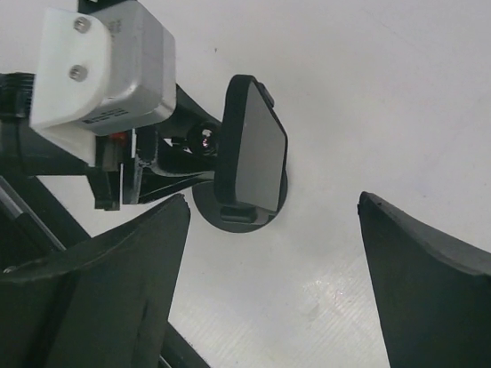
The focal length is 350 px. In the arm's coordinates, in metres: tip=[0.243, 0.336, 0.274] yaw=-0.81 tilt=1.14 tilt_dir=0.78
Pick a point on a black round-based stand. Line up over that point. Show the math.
Black round-based stand: pixel (203, 192)
Where the gripper would land: (286, 231)
Error right in the picture ≈ -0.097 m
Error up in the picture ≈ 0.044 m
Picture right, in the arm's axes = (cos(yaw), sin(yaw)) = (cos(-0.81), sin(-0.81)) = (0.689, -0.724)
Picture up, in the arm's axes = (-sin(yaw), cos(yaw)) = (0.724, 0.689)
Move = error right × picture right + error up × picture up = -0.097 × (0.689, -0.724) + 0.044 × (0.724, 0.689) = (-0.035, 0.101) m
Goal = tip + move = (0.243, 0.336) + (-0.035, 0.101) = (0.208, 0.437) m
Distance to move = √((-0.035)² + 0.101²) = 0.107 m
Lined up to begin with (within 0.02 m)? 0.107 ≥ 0.02, so no
